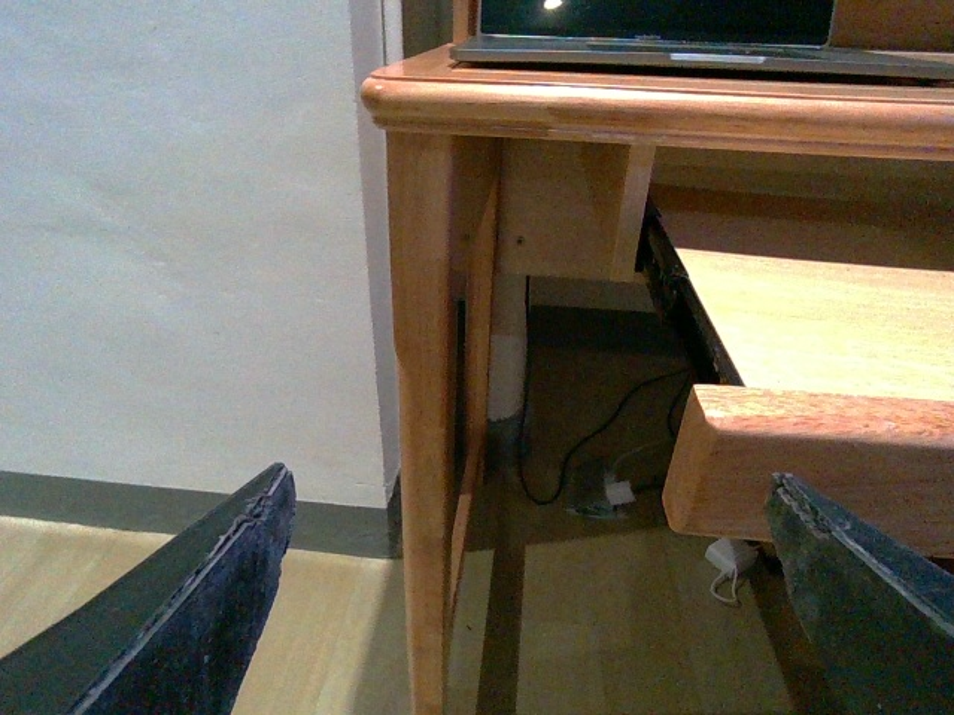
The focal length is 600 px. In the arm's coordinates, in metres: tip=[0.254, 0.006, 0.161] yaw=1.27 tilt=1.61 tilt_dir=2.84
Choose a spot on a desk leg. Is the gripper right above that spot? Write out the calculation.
Desk leg: pixel (425, 447)
Going straight down, the gripper lands at: (512, 662)
Error right in the picture ≈ -0.039 m
Error up in the picture ≈ 0.276 m
Picture right, in the arm's axes = (cos(yaw), sin(yaw)) = (cos(1.27), sin(1.27)) = (0.296, 0.955)
Picture up, in the arm's axes = (-sin(yaw), cos(yaw)) = (-0.955, 0.296)
Move = error right × picture right + error up × picture up = -0.039 × (0.296, 0.955) + 0.276 × (-0.955, 0.296) = (-0.275, 0.044) m
New position = tip + move = (0.254, 0.006) + (-0.275, 0.044) = (-0.021, 0.050) m
Length of the move = √((-0.275)² + 0.044²) = 0.278 m
Lined up (within 0.02 m)? 0.278 ≥ 0.02, so no
